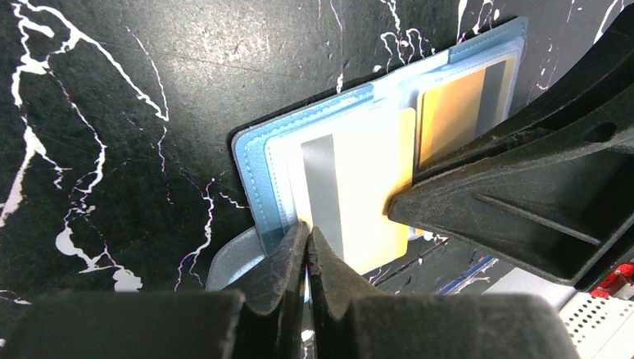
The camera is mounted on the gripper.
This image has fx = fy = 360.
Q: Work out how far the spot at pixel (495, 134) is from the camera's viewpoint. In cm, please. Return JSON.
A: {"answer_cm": 15.5}
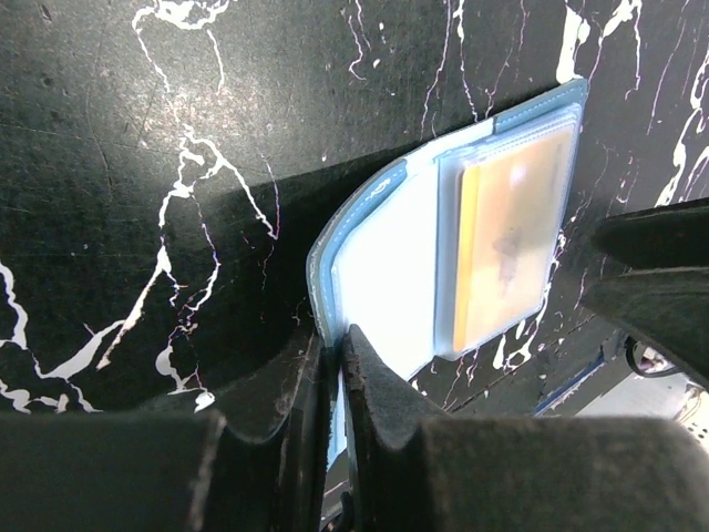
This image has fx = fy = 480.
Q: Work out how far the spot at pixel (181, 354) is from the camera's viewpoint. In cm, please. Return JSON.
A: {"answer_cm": 13.6}
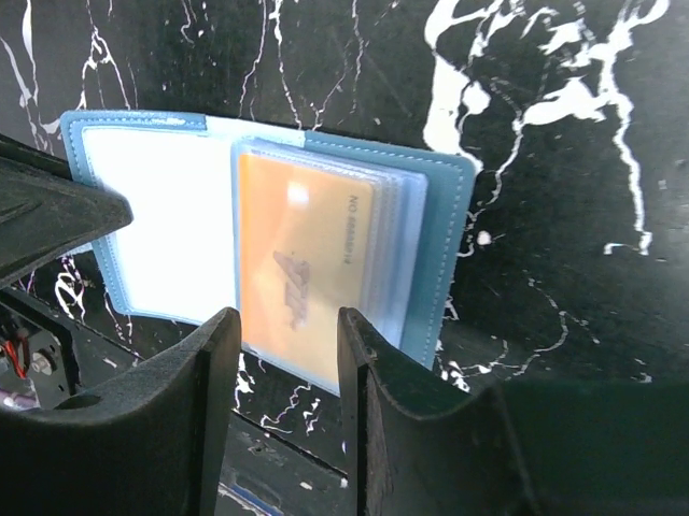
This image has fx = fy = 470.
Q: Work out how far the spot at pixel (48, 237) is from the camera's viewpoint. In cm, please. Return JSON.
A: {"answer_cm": 17.7}
